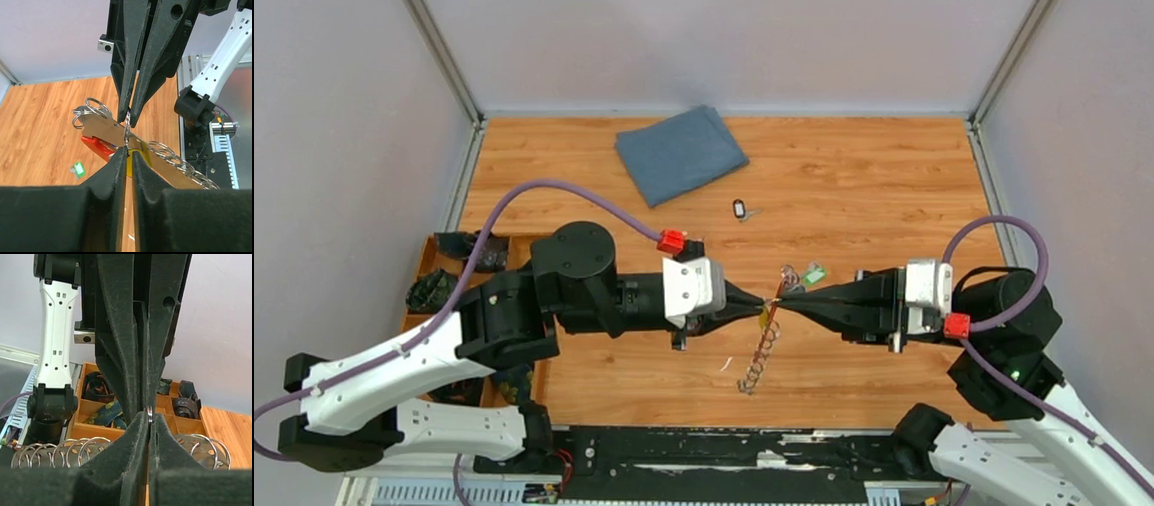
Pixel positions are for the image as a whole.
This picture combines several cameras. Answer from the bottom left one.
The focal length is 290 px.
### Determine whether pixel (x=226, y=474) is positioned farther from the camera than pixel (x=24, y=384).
No

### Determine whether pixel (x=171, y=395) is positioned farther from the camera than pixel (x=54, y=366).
Yes

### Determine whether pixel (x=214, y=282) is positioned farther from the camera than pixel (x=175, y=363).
No

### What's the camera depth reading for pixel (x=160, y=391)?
82.7cm

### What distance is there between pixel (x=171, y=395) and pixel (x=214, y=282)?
34.6cm

